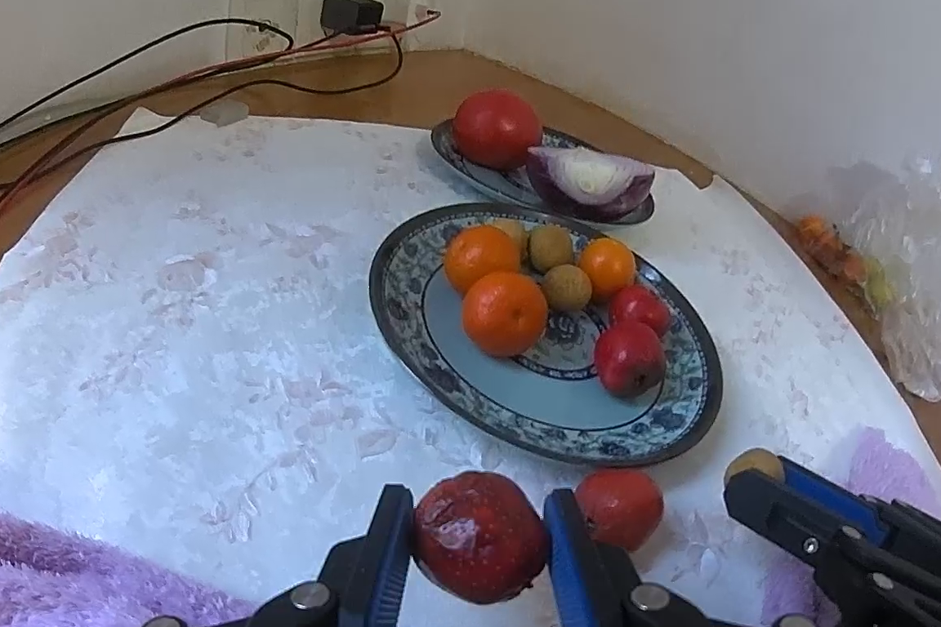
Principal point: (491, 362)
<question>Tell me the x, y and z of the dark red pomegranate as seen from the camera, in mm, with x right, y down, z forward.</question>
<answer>(2, 34, 103)</answer>
